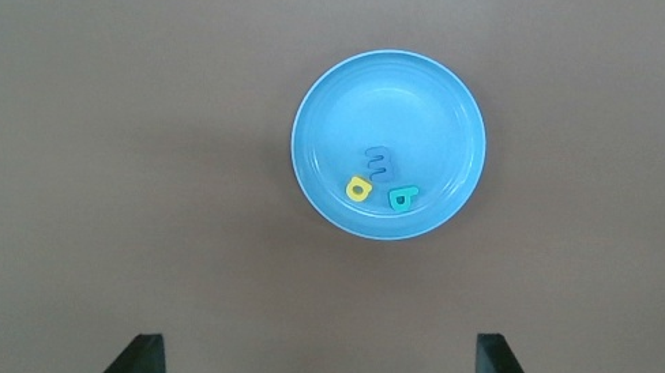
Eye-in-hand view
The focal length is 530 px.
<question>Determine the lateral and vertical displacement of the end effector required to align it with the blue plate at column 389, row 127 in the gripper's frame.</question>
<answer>Approximately 4.4cm to the right and 4.8cm up.</answer>
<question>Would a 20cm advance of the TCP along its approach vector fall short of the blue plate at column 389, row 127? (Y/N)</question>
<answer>Y</answer>
